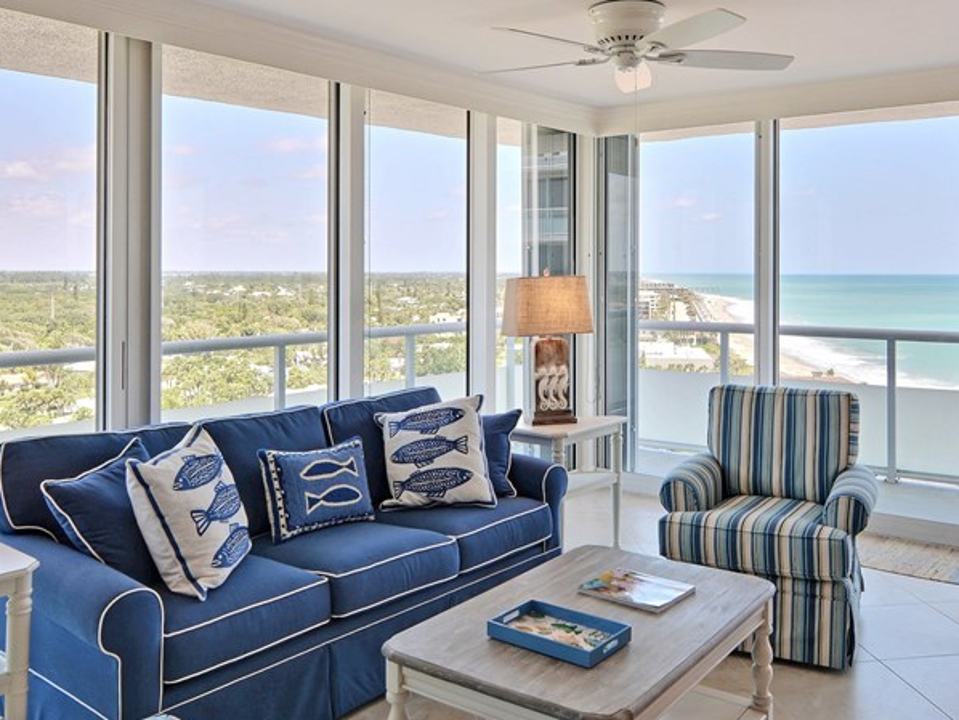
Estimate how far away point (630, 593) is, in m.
2.730
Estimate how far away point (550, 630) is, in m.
2.363
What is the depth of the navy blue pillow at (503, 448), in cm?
393.4
